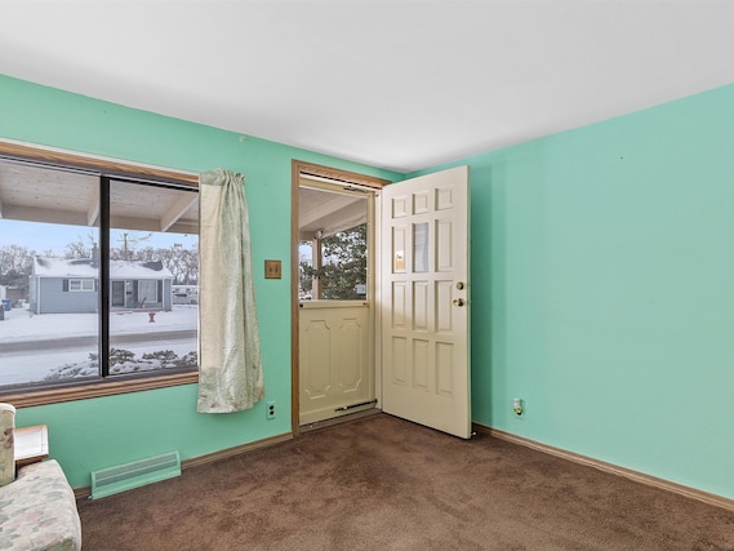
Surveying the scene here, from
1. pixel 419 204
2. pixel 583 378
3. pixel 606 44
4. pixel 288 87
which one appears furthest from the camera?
pixel 419 204

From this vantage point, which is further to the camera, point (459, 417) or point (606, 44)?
point (459, 417)

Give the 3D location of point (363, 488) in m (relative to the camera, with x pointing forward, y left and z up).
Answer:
(2.45, 0.02, -1.25)

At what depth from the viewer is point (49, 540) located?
1.29 meters

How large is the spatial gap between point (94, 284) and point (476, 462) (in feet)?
8.85

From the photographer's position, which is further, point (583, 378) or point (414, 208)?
point (414, 208)

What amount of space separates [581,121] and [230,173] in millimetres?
2371

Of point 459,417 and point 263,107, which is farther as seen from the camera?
point 459,417

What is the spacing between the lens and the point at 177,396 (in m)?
2.66

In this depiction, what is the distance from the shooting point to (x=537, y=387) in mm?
3086

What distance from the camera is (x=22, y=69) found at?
2.04 meters

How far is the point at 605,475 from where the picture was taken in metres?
2.66

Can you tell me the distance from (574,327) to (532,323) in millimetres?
302

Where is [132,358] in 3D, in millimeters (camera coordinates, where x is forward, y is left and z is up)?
(2629, 1512, -532)

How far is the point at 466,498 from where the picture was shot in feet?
7.70

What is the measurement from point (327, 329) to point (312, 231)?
890 mm

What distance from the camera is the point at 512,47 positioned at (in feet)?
6.28

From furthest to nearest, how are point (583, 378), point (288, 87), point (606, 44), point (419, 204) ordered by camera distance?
point (419, 204)
point (583, 378)
point (288, 87)
point (606, 44)

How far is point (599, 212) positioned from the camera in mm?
2785

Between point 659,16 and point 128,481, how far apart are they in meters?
3.50

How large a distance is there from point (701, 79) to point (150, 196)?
327cm

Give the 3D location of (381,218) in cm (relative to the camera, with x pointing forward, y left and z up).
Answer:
(390, -13, 53)

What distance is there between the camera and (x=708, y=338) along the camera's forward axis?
7.71 feet
